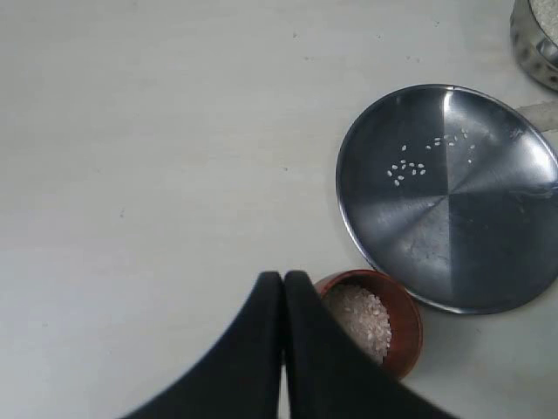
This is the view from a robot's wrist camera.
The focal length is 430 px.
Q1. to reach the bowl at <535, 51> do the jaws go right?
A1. yes

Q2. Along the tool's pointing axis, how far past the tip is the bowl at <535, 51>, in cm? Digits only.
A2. 30.2

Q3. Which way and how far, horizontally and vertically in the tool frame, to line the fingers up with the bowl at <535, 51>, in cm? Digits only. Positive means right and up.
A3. [22.7, 5.2]

